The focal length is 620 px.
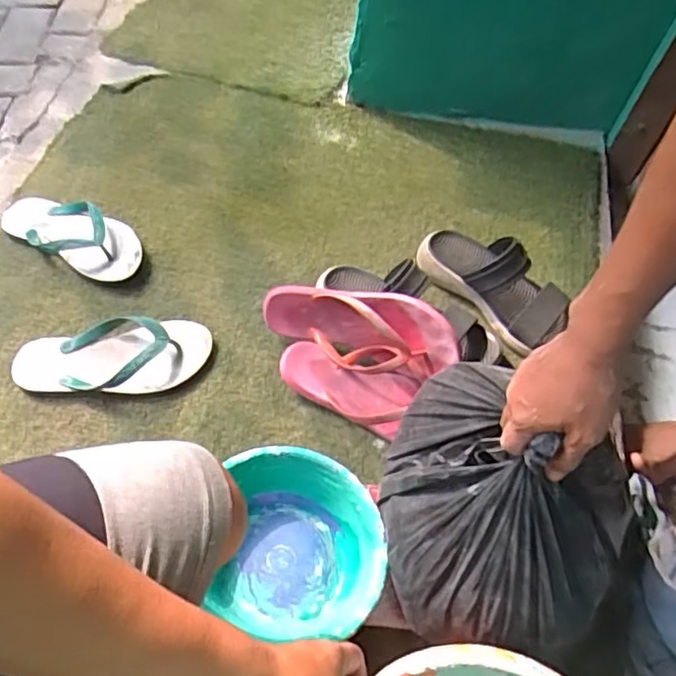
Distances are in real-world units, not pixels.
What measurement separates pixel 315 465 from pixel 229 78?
84.1cm

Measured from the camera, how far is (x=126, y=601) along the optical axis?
33.7cm

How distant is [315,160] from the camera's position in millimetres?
1038

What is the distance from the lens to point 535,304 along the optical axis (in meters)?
0.819

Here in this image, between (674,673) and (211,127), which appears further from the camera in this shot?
(211,127)

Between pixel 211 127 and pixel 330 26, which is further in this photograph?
pixel 330 26

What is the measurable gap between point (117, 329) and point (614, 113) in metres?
0.879

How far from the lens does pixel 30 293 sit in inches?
33.68

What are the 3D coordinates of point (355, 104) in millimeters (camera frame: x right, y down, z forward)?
(29, -420, 1114)

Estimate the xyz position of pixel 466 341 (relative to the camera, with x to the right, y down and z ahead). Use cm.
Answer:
(16.5, 0.4, 83.6)

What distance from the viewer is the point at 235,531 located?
0.458 m

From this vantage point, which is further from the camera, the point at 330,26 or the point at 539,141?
the point at 330,26

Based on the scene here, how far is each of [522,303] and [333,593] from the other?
42.7 cm

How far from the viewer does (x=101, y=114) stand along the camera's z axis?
3.707 ft

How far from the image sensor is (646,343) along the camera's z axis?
3.302 ft

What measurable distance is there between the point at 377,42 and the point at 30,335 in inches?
28.65

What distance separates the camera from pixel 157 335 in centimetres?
77.7

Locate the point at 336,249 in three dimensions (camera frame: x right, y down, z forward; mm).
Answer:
(-5, -133, 927)

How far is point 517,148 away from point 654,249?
739 mm

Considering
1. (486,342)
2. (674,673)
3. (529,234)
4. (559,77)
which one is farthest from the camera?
(559,77)

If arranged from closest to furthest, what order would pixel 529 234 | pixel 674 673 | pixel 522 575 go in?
1. pixel 522 575
2. pixel 674 673
3. pixel 529 234

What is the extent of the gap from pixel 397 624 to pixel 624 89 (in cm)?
89.7

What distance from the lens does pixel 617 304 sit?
0.403 m
